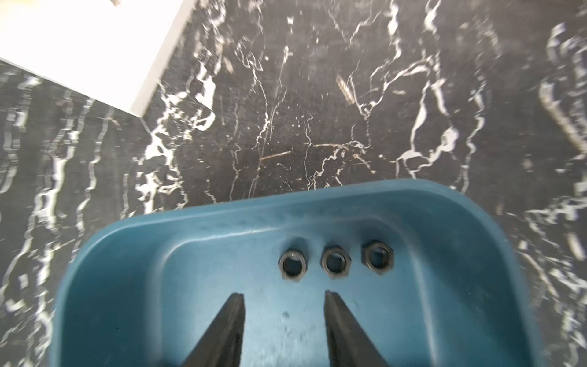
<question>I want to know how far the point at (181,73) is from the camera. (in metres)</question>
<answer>0.204</answer>
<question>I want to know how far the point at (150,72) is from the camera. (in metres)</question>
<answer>0.196</answer>
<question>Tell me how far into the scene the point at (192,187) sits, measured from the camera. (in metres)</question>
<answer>0.187</answer>
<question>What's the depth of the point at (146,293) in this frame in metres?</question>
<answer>0.165</answer>
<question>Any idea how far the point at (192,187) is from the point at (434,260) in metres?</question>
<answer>0.202</answer>
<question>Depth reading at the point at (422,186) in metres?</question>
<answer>0.108</answer>
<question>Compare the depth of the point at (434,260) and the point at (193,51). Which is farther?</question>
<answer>point at (193,51)</answer>
